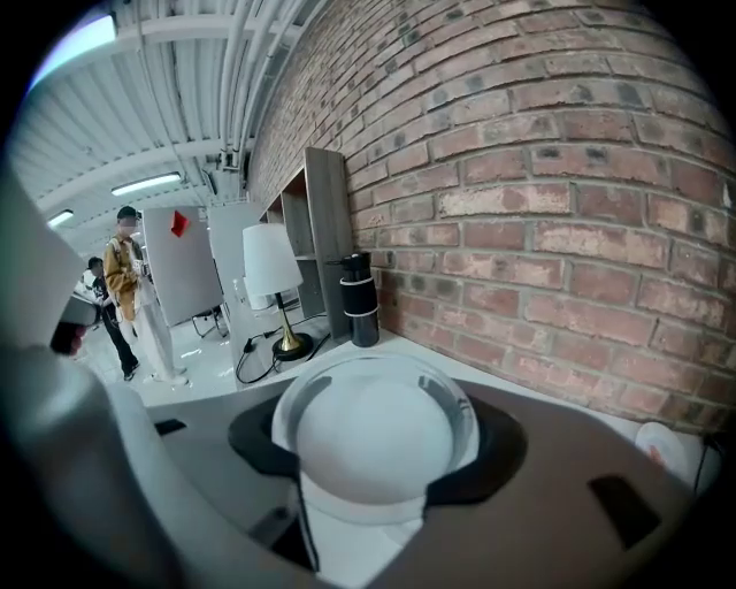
Operator: In this picture, how far from the camera is the surface at 413,345? Round it.
Robot: 0.46 m
Operator: I want to know how far the surface at 267,262 is from the camera. Round it.
Robot: 0.39 m
Operator: how much farther is the surface at 243,372 compared to the surface at 246,431
Round it.
Robot: 0.36 m
Operator: How far into the scene is the surface at 351,147, counting from the camera? Round it.
Robot: 0.44 m
Operator: Depth estimate for the surface at 225,245, please. Round it.
Robot: 1.17 m
Operator: Determine whether the surface at 355,204 is positioned at a distance of less than 0.3 m from the camera. True or false?
Robot: false
Operator: Now find how far the surface at 243,372 is from the surface at 413,345. Round it.
Robot: 0.50 m
